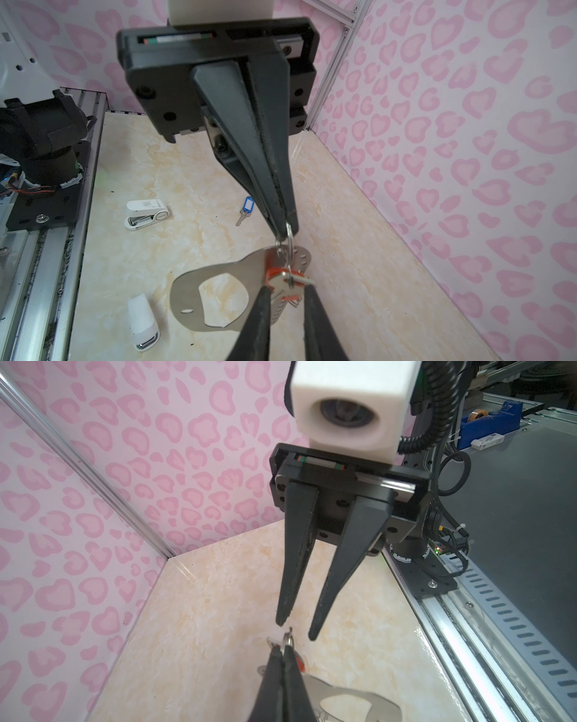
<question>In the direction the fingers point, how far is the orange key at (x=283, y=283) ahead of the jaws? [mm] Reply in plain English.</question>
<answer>The orange key at (x=283, y=283) lies ahead of the gripper tips, along the gripper axis, by 13 mm.</answer>
